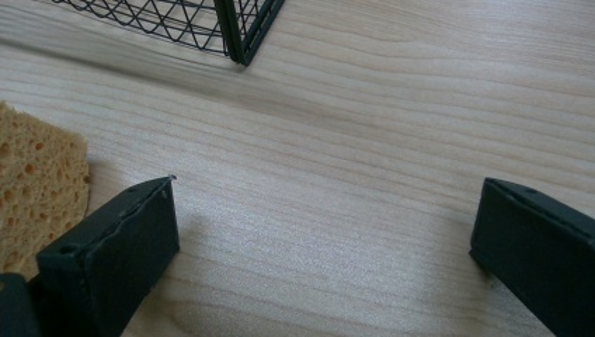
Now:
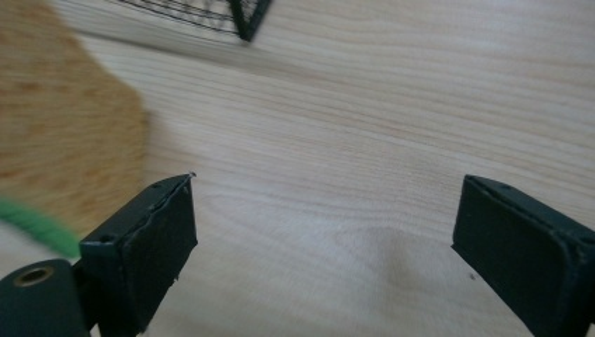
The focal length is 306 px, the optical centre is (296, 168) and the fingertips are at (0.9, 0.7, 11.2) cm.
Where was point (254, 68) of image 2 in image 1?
[251, 101]
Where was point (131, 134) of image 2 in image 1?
[63, 199]
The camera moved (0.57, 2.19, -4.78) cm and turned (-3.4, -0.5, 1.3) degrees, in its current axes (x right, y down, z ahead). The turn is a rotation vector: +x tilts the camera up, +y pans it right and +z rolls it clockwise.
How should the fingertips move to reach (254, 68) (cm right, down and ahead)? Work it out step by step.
In image 1: (251, 101)
Lens distortion: small
Corrected for the turn = (251, 101) rotated by (3.4, 0.5, -1.3) degrees = (251, 83)
Parallax in y = 83 − 68 = 15 px
Pixels from centre = 83 − 168 = -85 px
Depth = (focal length × move down − pixels from centre × move ahead) / parallax = (306 × 2.19 − (-85) × (-4.78)) / 15 = (670.14 − 406.3) / 15 = 263.84 / 15 = 17.6 cm
Right of the camera = (x − centre x) × depth / focal length = (254 − 296) × 17.6 / 306 = -2.4 cm
Down from the camera = (y − centre y) × depth / focal length = (68 − 168) × 17.6 / 306 = -5.8 cm
From the fingertips = (right, down, depth) − fingertips = (-2.4, -5.8, 17.6) − (0.9, 0.7, 11.2) = (-3.3, -6.5, 6.4) cm
Would closing now pinch that exact spot? no
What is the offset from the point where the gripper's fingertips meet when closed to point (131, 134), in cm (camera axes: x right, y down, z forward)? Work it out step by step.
In image 1: (63, 199)
Lens distortion: small
Corrected for the turn = (63, 199) rotated by (3.4, 0.5, -1.3) degrees = (69, 186)
Parallax in x = 69 − 131 = -62 px
Pixels from centre = 69 − 296 = -227 px
Depth = (focal length × move right − pixels from centre × move ahead) / parallax = (306 × 0.57 − (-227) × (-4.78)) / (-62) = (174.42 − 1085.06) / (-62) = -910.64 / (-62) = 14.7 cm
Right of the camera = (x − centre x) × depth / focal length = (131 − 296) × 14.7 / 306 = -7.9 cm
Down from the camera = (y − centre y) × depth / focal length = (134 − 168) × 14.7 / 306 = -1.6 cm
From the fingertips = (right, down, depth) − fingertips = (-7.9, -1.6, 14.7) − (0.9, 0.7, 11.2) = (-8.8, -2.3, 3.5) cm
Would closing now pinch that exact spot? no
